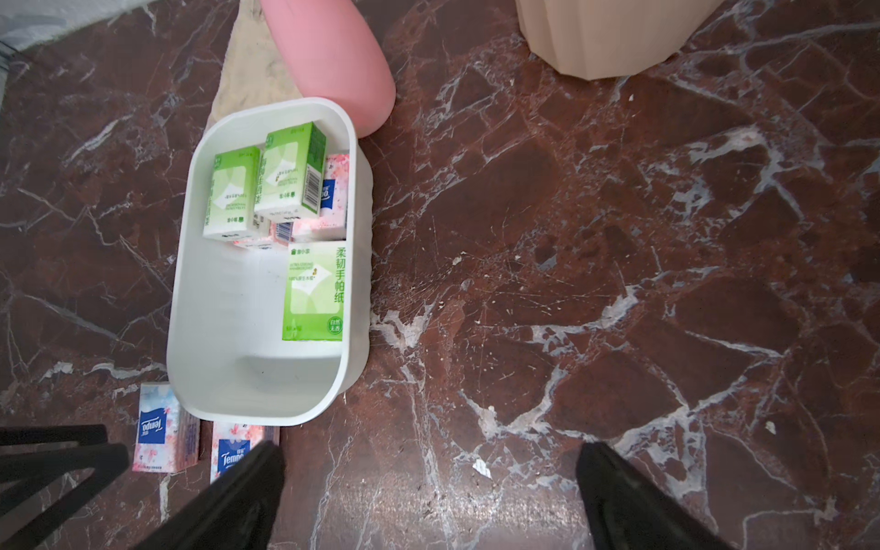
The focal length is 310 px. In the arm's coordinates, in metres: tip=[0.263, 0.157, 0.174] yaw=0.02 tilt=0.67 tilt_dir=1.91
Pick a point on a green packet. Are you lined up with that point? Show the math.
Green packet: at (316, 270)
Where the gripper would land if lowered vertically: (481, 378)
Offset right in the image ≈ -0.118 m
Offset up in the image ≈ 0.079 m
Image right, in the arm's axes = (cos(yaw), sin(yaw)) = (cos(0.02), sin(0.02)) = (1.000, 0.020)
Image up, in the arm's axes = (-sin(yaw), cos(yaw)) = (-0.020, 1.000)
Move = offset right × image right + offset up × image up = -0.118 × (1.000, 0.020) + 0.079 × (-0.020, 1.000) = (-0.120, 0.077) m
Goal = tip + move = (0.263, 0.157) + (-0.120, 0.077) = (0.143, 0.234) m
Distance to move = √((-0.120)² + 0.077²) = 0.143 m
Lined up (within 0.02 m)? 0.143 ≥ 0.02, so no
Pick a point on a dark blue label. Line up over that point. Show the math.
Dark blue label: at (151, 434)
Where the gripper would land if lowered vertically: (481, 378)
Offset right in the image ≈ -0.303 m
Offset up in the image ≈ -0.053 m
Image right, in the arm's axes = (cos(yaw), sin(yaw)) = (cos(0.02), sin(0.02)) = (1.000, 0.020)
Image up, in the arm's axes = (-sin(yaw), cos(yaw)) = (-0.020, 1.000)
Move = offset right × image right + offset up × image up = -0.303 × (1.000, 0.020) + (-0.053) × (-0.020, 1.000) = (-0.302, -0.059) m
Goal = tip + move = (0.263, 0.157) + (-0.302, -0.059) = (-0.039, 0.098) m
Distance to move = √((-0.302)² + (-0.059)²) = 0.308 m
Lined up before the move (within 0.02 m)? 0.308 ≥ 0.02, so no
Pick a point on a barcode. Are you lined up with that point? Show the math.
Barcode: at (313, 178)
Where the gripper would land if lowered vertically: (481, 378)
Offset right in the image ≈ -0.135 m
Offset up in the image ≈ 0.157 m
Image right, in the arm's axes = (cos(yaw), sin(yaw)) = (cos(0.02), sin(0.02)) = (1.000, 0.020)
Image up, in the arm's axes = (-sin(yaw), cos(yaw)) = (-0.020, 1.000)
Move = offset right × image right + offset up × image up = -0.135 × (1.000, 0.020) + 0.157 × (-0.020, 1.000) = (-0.138, 0.154) m
Goal = tip + move = (0.263, 0.157) + (-0.138, 0.154) = (0.125, 0.311) m
Distance to move = √((-0.138)² + 0.154²) = 0.207 m
Lined up (within 0.02 m)? 0.207 ≥ 0.02, so no
